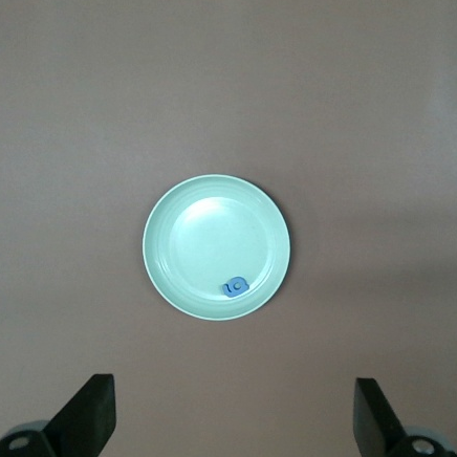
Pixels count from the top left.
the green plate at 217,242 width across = 19.8 cm
